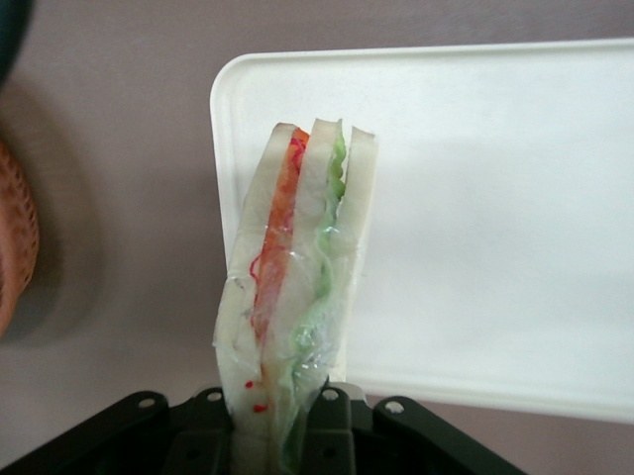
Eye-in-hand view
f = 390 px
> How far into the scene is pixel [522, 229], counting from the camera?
267 millimeters, roughly.
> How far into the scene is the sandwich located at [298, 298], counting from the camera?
120 millimeters, roughly.
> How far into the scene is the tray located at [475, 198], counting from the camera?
266 millimeters, roughly.
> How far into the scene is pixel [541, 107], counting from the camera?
241 millimeters, roughly.
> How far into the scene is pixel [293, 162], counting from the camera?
151 millimeters, roughly.
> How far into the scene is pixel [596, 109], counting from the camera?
236 millimeters, roughly.
